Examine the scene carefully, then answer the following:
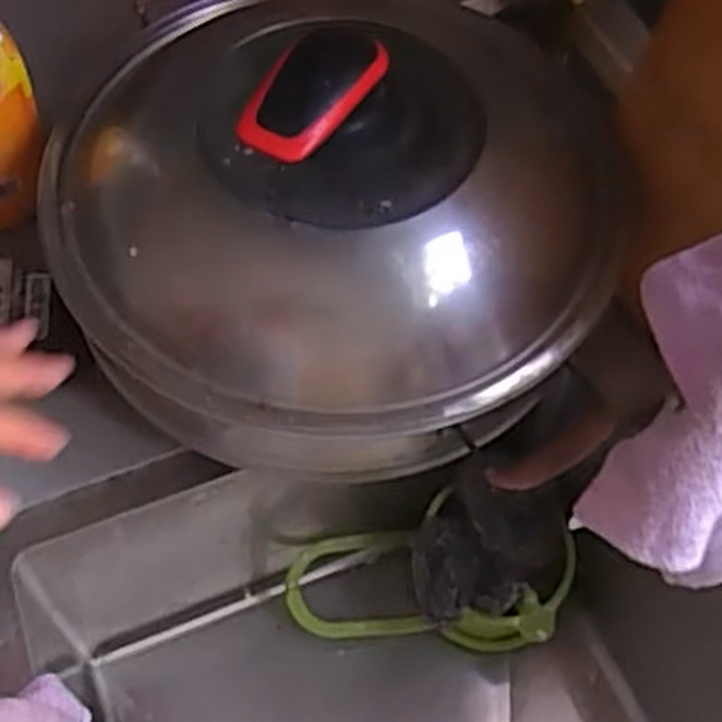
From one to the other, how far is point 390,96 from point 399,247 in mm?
88

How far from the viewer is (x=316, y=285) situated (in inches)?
20.57

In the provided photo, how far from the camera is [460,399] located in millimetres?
498

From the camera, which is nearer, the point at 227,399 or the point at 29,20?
the point at 227,399

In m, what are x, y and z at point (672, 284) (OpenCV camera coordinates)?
(0.126, -0.032, 0.407)

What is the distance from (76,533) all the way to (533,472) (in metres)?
0.257

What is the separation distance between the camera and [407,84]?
52.2 cm

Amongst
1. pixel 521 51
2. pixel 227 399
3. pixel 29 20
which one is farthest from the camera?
pixel 29 20

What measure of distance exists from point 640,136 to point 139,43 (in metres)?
0.316

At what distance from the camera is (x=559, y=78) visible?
64.2 cm

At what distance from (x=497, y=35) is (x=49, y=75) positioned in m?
0.352

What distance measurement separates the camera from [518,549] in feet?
2.207

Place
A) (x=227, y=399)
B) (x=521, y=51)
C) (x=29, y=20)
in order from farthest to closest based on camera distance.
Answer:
(x=29, y=20), (x=521, y=51), (x=227, y=399)

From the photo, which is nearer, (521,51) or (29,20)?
(521,51)

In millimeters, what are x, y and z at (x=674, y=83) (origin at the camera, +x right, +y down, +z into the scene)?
(179, -159, 559)

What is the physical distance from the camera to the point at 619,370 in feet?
2.098

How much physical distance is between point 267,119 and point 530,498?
0.352m

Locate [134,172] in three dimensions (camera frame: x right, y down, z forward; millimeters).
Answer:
(-131, -109, 566)

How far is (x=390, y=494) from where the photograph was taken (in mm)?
782

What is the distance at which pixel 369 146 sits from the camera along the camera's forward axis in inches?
20.17

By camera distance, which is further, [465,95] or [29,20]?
[29,20]

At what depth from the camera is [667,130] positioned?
0.570 metres

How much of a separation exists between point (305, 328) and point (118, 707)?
13.33 inches
